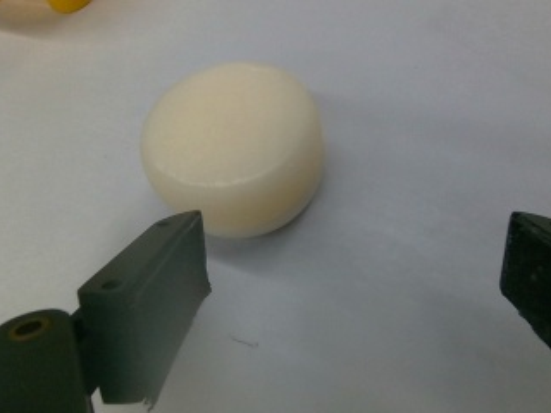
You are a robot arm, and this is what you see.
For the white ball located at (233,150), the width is 6.4 cm.
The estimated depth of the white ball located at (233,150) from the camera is 12.7 cm.
